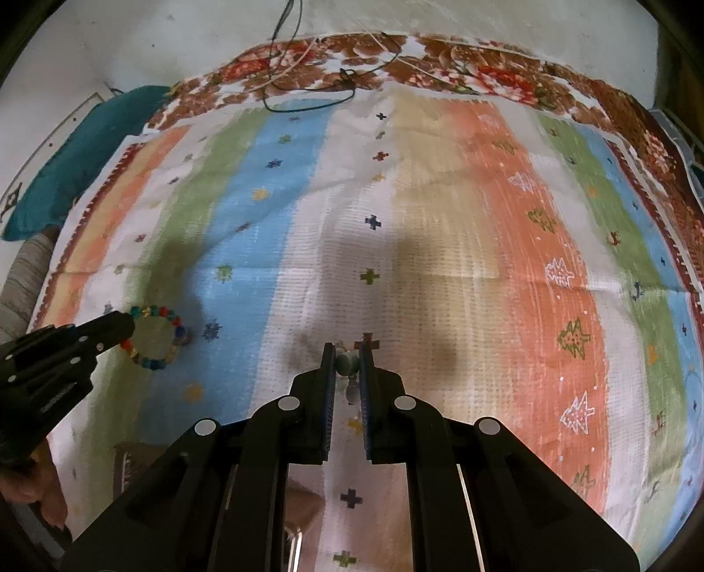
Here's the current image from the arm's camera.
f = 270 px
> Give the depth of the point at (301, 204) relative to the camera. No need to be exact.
0.27m
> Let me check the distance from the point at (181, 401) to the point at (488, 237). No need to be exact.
0.32m
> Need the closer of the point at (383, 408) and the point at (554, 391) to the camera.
the point at (383, 408)
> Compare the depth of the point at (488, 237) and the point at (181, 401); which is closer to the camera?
the point at (181, 401)
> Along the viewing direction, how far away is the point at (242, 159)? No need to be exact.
0.34m
